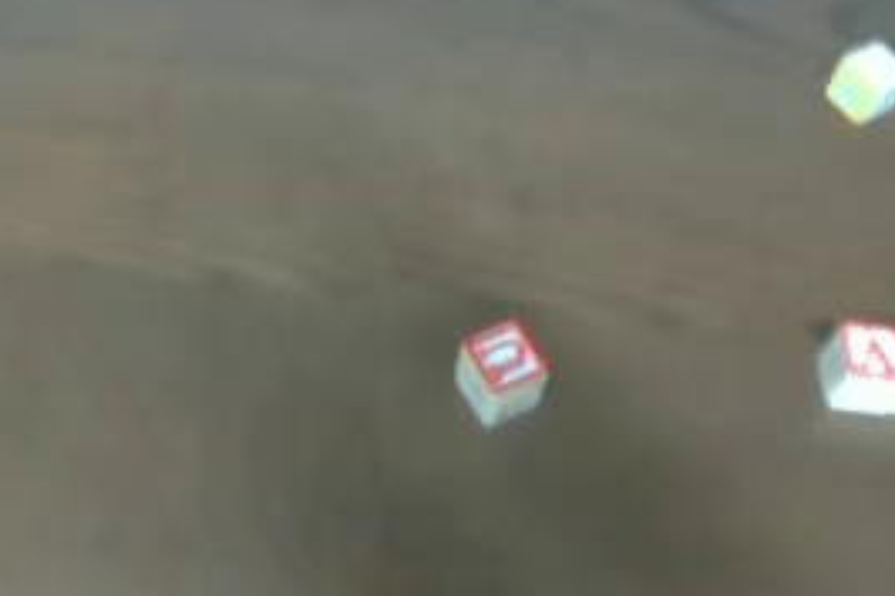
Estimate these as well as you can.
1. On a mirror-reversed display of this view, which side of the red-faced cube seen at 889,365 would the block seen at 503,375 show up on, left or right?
Right
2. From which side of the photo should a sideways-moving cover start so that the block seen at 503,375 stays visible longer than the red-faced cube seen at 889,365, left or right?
Right
